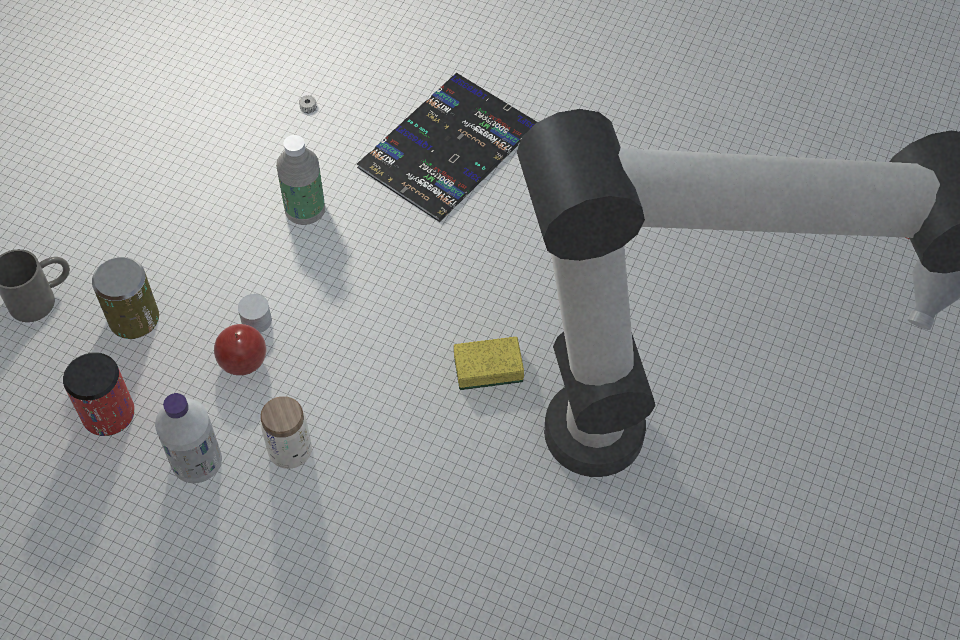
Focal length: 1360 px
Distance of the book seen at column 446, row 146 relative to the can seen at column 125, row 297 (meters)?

0.57 m.

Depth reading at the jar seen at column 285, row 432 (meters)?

1.77 m.

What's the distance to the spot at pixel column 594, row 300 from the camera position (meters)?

1.52 m.

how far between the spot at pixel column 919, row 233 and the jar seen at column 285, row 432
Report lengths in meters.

0.83 m.

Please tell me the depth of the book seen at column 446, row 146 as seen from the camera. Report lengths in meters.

2.15 m.

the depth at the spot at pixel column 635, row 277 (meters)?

2.03 m.

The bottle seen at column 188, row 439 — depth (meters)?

1.75 m.

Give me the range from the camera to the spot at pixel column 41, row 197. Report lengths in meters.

2.11 m.

